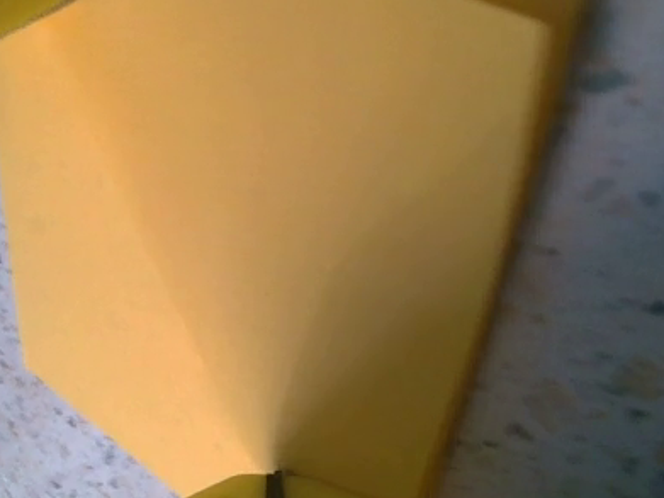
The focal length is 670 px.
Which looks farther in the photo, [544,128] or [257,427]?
[257,427]

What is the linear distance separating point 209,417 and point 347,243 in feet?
0.149

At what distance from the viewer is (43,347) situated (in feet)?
0.436

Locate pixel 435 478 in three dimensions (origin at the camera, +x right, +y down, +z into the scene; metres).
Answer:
(0.012, 0.028, 0.081)

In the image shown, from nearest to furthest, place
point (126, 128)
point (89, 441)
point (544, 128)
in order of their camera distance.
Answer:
point (544, 128) < point (126, 128) < point (89, 441)

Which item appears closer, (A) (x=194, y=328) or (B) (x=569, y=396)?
(B) (x=569, y=396)

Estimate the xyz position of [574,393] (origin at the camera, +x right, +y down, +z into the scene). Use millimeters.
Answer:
(23, 14, 65)

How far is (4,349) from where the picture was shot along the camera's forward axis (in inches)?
5.77

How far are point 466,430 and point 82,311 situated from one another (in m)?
0.075

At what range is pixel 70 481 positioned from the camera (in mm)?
150

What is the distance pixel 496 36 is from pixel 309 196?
0.090 feet

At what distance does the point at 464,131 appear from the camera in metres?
0.063

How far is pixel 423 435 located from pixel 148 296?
4.9 cm

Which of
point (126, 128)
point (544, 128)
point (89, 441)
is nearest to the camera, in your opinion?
point (544, 128)

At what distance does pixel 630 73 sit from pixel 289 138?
35mm

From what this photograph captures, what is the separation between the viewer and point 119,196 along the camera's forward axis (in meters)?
0.098

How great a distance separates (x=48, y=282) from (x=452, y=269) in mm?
85

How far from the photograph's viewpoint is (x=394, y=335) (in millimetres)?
76

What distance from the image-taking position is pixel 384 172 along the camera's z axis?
6.9cm

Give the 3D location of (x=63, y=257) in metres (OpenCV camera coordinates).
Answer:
(-0.048, 0.002, 0.115)

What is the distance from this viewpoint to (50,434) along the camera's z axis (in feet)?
0.485

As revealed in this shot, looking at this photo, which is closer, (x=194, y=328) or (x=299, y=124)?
(x=299, y=124)

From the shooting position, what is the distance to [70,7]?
8.9 centimetres
